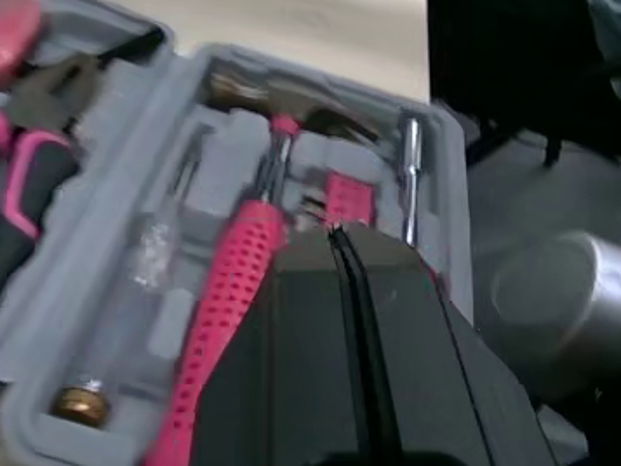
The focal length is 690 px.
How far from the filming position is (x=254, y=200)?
0.236 meters

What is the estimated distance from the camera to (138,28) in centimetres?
28.7

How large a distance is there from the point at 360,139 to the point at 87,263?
128 millimetres

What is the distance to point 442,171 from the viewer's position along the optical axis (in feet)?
0.898

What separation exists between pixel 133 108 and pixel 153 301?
3.53 inches

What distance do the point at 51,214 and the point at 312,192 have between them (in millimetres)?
92

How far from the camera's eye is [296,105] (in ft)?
0.915

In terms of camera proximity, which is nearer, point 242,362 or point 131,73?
point 242,362

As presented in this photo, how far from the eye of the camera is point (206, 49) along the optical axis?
0.286 m

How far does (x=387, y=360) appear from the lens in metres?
0.065

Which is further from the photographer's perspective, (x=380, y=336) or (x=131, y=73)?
(x=131, y=73)

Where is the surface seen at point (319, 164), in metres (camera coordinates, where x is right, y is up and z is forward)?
(0.003, 0.026, 0.259)

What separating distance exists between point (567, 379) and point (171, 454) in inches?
10.21

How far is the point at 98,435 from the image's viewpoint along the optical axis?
163 millimetres

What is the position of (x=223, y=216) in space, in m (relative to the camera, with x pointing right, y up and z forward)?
(-0.029, 0.006, 0.227)

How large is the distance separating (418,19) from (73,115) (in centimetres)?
24.4

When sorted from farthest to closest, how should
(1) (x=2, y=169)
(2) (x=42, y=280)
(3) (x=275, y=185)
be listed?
1. (3) (x=275, y=185)
2. (1) (x=2, y=169)
3. (2) (x=42, y=280)

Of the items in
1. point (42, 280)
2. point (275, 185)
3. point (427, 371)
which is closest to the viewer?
point (427, 371)

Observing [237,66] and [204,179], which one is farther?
[237,66]

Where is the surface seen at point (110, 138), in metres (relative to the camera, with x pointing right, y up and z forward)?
(-0.071, 0.033, 0.239)

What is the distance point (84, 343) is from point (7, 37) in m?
0.145

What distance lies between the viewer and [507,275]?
41.0cm

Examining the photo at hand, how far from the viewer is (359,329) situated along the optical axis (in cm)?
6.9
